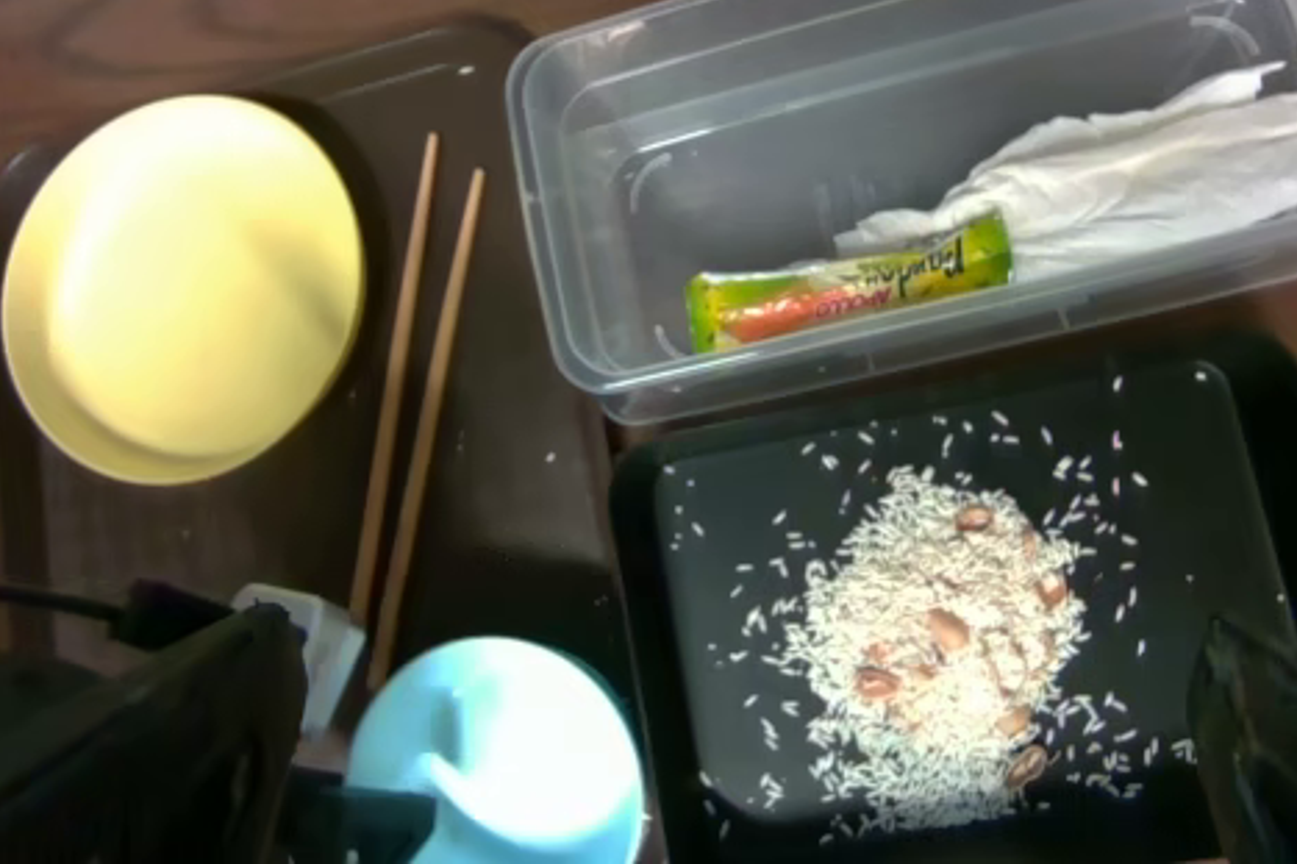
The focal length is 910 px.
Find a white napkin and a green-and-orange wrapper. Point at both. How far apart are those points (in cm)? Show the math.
White napkin: pixel (1115, 184), depth ≈ 36.3 cm
Green-and-orange wrapper: pixel (745, 306), depth ≈ 37.1 cm
Gap across the image ≈ 15.7 cm
Depth gap = 37.1 - 36.3 = 0.8 cm
Distance = sqrt(gap across the image^2 + depth gap^2) = sqrt(15.7^2 + 0.8^2) = 15.7 cm
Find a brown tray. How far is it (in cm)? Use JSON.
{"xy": [509, 576], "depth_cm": 39.8}
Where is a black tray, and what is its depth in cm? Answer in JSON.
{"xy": [1231, 518], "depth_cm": 36.1}
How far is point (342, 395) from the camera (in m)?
0.420
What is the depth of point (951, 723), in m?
0.362
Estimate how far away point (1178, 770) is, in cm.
35.0
